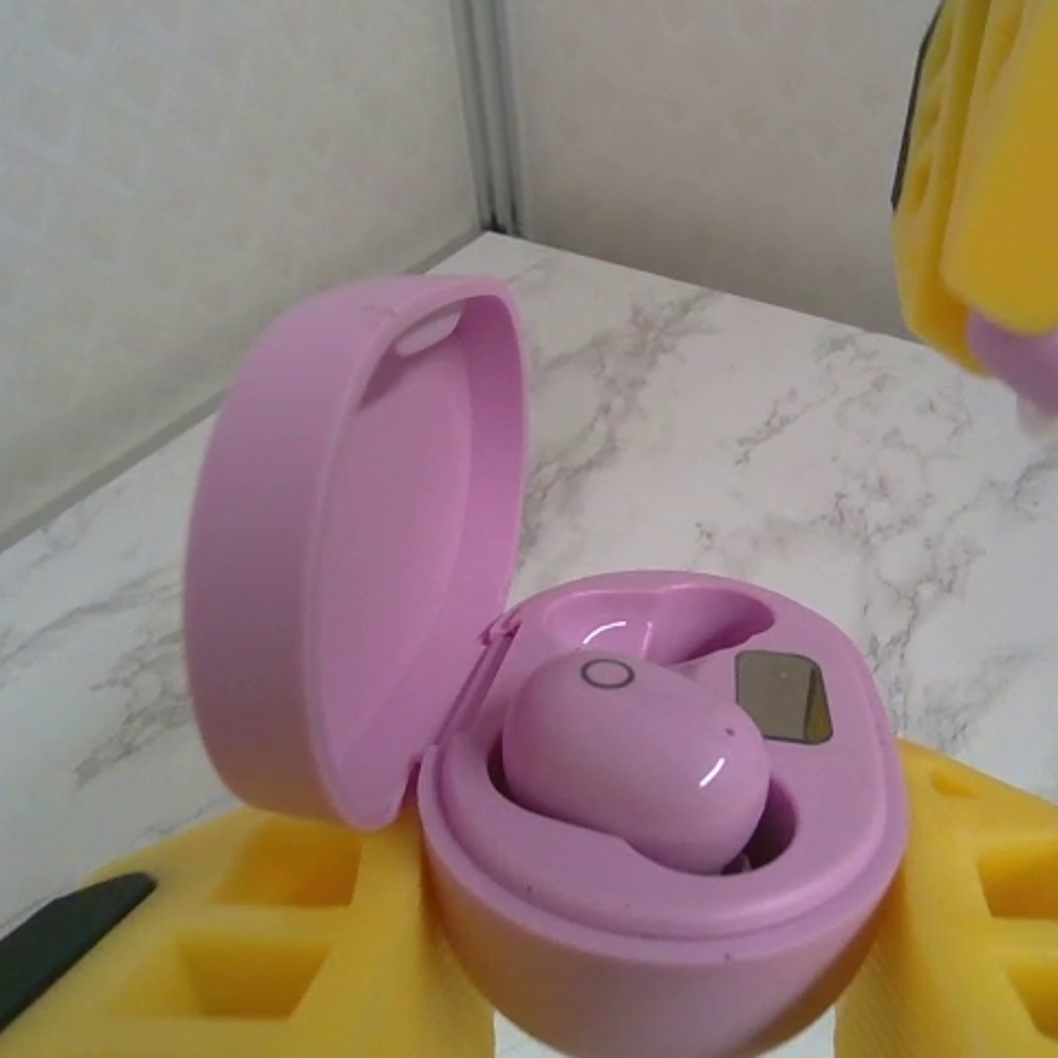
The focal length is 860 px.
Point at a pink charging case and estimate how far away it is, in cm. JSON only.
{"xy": [360, 660], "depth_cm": 7.4}
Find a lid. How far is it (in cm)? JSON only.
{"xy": [360, 494], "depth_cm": 7.4}
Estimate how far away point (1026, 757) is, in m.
0.403
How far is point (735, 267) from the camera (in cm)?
77.8
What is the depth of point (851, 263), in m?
0.723
